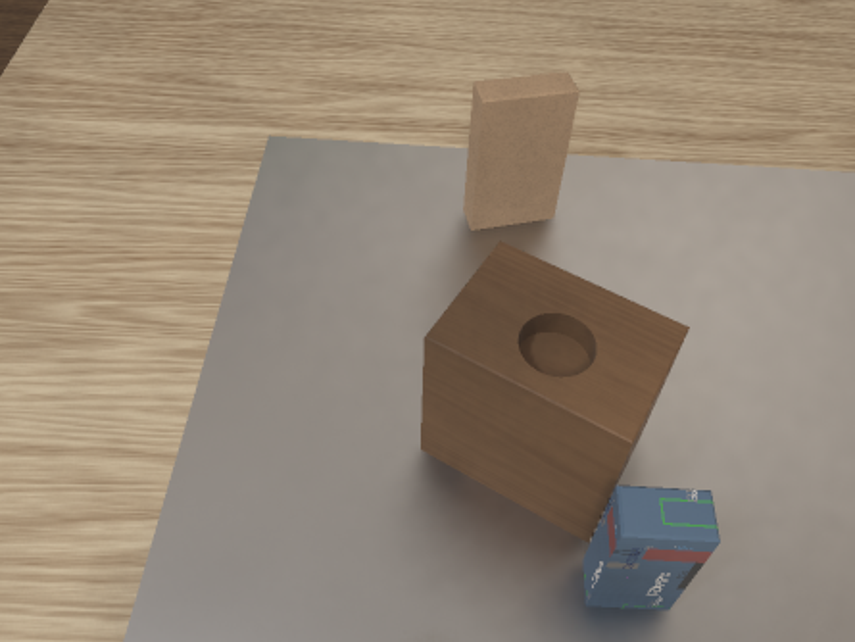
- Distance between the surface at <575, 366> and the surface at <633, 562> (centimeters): 5.3
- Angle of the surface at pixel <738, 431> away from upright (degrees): 90
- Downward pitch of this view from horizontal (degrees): 52
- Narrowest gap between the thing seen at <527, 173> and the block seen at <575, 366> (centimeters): 6.3
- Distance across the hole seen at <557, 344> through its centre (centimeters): 2.1
